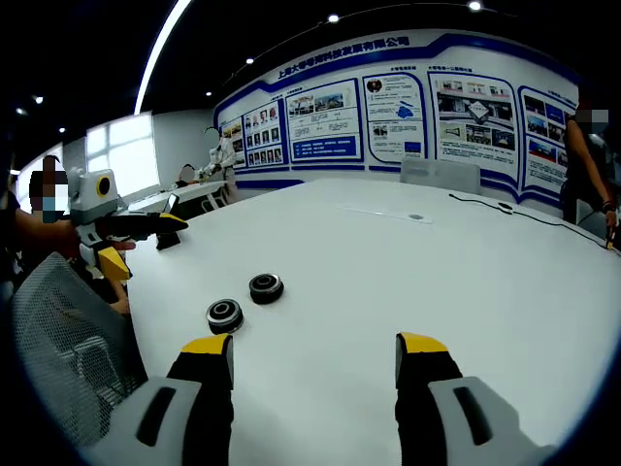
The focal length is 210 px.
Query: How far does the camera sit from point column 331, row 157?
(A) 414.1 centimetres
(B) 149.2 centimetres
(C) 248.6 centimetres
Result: C
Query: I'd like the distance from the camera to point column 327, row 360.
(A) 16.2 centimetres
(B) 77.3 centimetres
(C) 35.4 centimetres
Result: A
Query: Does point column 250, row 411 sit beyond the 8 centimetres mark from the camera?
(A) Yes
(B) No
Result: A
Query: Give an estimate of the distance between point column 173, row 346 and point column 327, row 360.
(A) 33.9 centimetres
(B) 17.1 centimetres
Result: B
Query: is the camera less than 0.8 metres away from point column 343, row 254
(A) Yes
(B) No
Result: A
